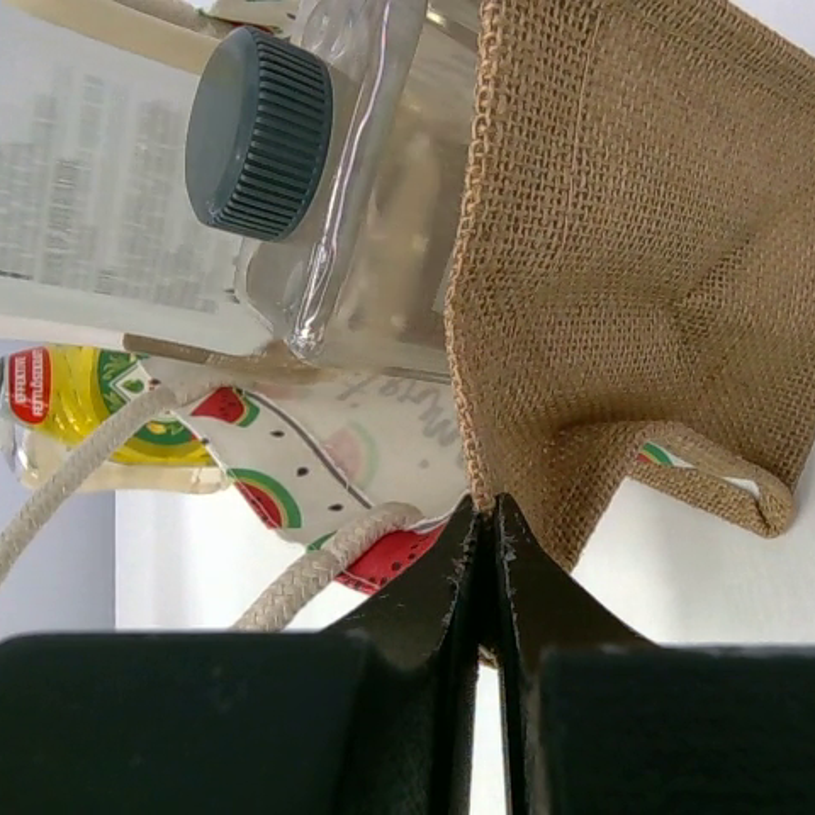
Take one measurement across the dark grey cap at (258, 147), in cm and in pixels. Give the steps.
Real size ~ 3.4 cm
Edges: (234, 232), (290, 42)
Size in pixels = sqrt((290 - 234)**2 + (232 - 42)**2) = 198 px
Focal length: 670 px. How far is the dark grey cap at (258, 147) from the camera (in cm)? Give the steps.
Distance = focal length * real size / size in pixels = 670 * 3.4 / 198 = 11.5 cm
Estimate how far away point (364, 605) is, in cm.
8.7
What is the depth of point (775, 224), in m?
0.187
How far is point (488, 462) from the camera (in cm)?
12.9
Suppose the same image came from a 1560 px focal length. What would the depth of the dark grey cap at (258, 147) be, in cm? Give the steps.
Distance = focal length * real size / size in pixels = 1560 * 3.4 / 198 = 26.8 cm
